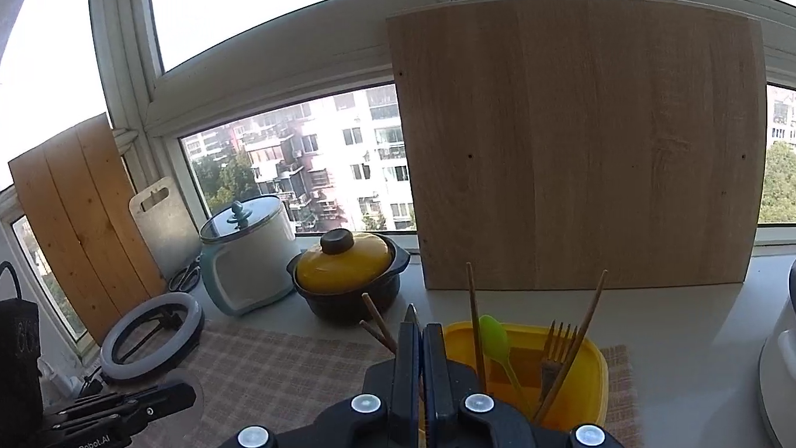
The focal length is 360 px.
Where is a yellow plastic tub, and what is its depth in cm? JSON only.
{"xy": [580, 402], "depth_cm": 23.6}
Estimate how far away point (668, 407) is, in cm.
29.1
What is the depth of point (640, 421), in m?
0.291
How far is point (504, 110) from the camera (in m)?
0.431
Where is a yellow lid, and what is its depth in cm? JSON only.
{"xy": [346, 259], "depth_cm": 50.6}
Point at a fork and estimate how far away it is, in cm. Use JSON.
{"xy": [557, 341], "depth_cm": 25.9}
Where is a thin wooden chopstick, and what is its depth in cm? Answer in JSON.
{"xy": [476, 328], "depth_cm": 27.9}
